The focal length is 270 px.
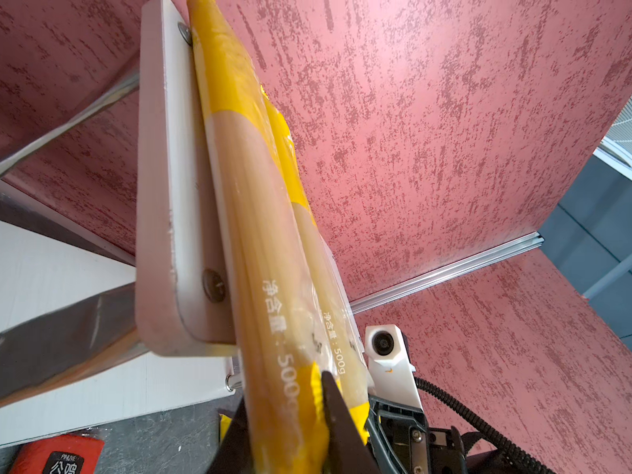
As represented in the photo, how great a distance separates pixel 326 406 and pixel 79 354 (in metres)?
0.10

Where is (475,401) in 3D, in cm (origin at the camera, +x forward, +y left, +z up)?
(77.9, -43.2, -42.0)

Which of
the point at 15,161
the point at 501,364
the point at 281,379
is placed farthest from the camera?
the point at 501,364

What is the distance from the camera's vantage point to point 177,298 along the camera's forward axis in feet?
0.25

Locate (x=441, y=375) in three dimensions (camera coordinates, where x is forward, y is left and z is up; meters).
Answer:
(0.828, -0.363, -0.381)

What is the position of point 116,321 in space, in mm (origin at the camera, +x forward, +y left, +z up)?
(94, 76, -30)

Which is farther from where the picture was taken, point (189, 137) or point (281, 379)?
point (189, 137)

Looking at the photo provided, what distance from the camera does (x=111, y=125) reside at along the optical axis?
32.3 centimetres

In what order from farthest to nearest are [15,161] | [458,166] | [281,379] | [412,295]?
[412,295] → [458,166] → [15,161] → [281,379]

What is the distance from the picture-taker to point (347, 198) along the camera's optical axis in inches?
21.05

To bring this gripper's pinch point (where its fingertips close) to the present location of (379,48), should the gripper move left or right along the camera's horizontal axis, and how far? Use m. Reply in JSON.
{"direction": "right", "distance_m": 0.088}

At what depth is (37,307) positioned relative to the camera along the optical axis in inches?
10.29

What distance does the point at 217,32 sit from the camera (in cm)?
15.0

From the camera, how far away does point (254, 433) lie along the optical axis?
0.215 feet

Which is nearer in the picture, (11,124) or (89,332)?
(89,332)

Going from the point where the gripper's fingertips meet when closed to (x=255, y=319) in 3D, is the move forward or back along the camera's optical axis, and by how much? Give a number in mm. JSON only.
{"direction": "back", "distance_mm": 20}

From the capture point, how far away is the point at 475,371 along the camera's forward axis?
81.2cm

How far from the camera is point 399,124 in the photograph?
1.421ft

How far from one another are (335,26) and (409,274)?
0.75 m

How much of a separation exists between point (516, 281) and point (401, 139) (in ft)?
2.31

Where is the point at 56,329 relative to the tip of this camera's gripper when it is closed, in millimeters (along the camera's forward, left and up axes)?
(9, 100, 14)

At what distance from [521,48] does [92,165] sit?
0.62 metres

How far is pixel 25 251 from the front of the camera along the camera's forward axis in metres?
0.27

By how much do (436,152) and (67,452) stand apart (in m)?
0.65

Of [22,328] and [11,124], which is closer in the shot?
[22,328]

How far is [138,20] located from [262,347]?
13.63 inches

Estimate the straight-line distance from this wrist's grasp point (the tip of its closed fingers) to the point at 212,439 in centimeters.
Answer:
58.3
